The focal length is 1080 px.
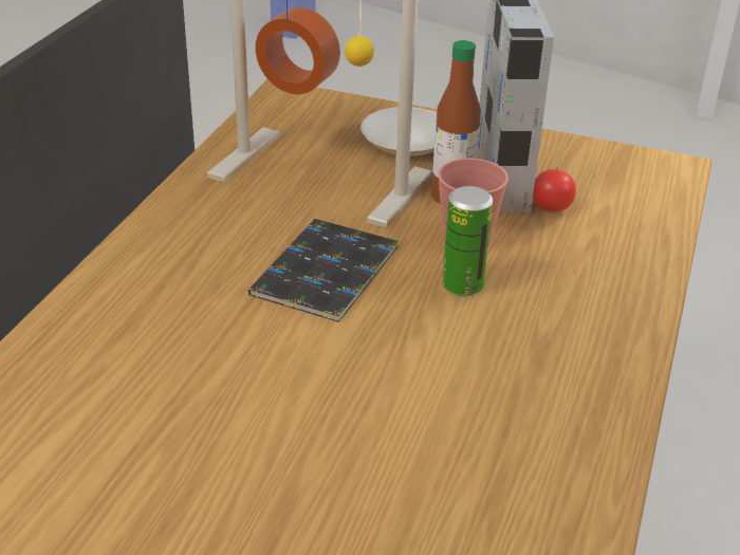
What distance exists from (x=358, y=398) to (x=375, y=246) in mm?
288

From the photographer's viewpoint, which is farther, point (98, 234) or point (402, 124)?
point (98, 234)

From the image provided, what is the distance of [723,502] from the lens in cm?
225.0

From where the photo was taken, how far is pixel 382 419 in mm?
1174

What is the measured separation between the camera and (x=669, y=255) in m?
1.448

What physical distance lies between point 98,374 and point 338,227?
15.75 inches

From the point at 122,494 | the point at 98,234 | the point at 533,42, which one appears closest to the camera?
the point at 122,494

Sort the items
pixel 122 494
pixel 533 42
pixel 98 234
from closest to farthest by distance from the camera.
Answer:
pixel 122 494, pixel 533 42, pixel 98 234

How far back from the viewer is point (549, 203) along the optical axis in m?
1.500

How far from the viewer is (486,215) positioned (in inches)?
50.97

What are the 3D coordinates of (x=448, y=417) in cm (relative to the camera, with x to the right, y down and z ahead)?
(8.6, 15.2, 117.9)

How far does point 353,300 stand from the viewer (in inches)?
52.92

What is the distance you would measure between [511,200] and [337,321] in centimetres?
35.1

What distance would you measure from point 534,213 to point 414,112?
0.303 metres

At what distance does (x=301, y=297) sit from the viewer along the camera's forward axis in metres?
1.334

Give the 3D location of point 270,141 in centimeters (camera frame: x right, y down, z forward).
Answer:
(-15.3, -20.9, 166.2)

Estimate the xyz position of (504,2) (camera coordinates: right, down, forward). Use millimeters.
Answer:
(182, -372, 1466)

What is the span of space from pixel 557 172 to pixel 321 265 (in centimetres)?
36.7

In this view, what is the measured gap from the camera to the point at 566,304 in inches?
53.21

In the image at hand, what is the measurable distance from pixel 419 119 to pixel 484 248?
45.0 centimetres

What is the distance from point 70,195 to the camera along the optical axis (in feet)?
5.381
